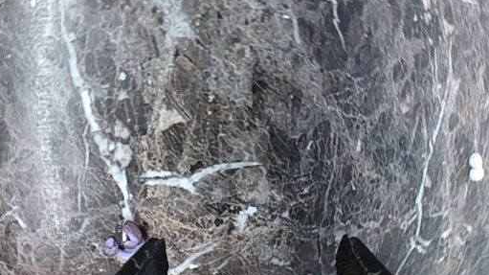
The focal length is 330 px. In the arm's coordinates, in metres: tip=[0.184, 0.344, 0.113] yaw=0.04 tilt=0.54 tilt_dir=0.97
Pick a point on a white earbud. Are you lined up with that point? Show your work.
White earbud: pixel (476, 166)
Where the gripper would land: (195, 172)
Error right in the picture ≈ 0.261 m
Error up in the picture ≈ -0.028 m
Picture right, in the arm's axes = (cos(yaw), sin(yaw)) = (cos(0.04), sin(0.04)) = (0.999, 0.040)
Picture up, in the arm's axes = (-sin(yaw), cos(yaw)) = (-0.040, 0.999)
Move = error right * picture right + error up * picture up = 0.261 * (0.999, 0.040) + (-0.028) * (-0.040, 0.999) = (0.262, -0.018) m
Goal = tip + move = (0.184, 0.344) + (0.262, -0.018) = (0.446, 0.326) m
Distance to move = sqrt(0.262^2 + (-0.018)^2) = 0.263 m
Lined up (within 0.02 m)? 0.263 >= 0.02, so no
